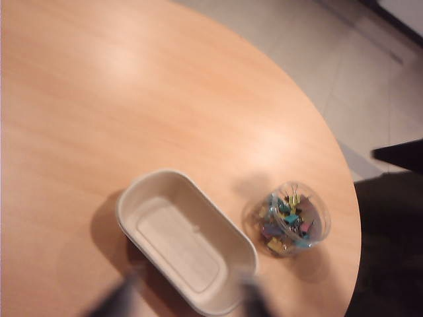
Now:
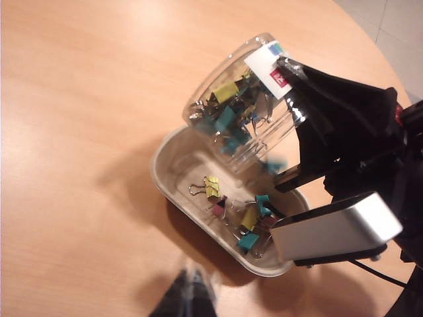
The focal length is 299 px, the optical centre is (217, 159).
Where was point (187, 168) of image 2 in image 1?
[149, 211]
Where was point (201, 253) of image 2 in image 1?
[154, 293]
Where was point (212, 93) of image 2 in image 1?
moved
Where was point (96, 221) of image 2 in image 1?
[55, 258]
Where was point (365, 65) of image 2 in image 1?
[312, 130]
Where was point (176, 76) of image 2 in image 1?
[146, 127]
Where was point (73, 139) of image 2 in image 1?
[43, 177]
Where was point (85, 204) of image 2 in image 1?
[47, 241]
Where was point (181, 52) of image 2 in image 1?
[153, 105]
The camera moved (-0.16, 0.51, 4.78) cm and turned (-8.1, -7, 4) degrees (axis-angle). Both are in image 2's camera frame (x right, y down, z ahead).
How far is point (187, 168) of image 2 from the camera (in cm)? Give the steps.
Match in image 1: (149, 211)
Lens distortion: small
With the camera's turn undone = (149, 211) rotated by (8.1, 7, -4) degrees = (190, 171)
Disparity in x = 190 - 187 = 3 px, too small to triangulate
Estimated depth ~ 37.5 cm
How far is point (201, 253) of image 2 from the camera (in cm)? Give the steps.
Match in image 1: (154, 293)
Lens distortion: small
With the camera's turn undone = (154, 293) rotated by (8.1, 7, -4) degrees = (201, 246)
Disparity in y = 246 - 253 = -7 px, too small to triangulate
Estimated depth ~ 33.6 cm
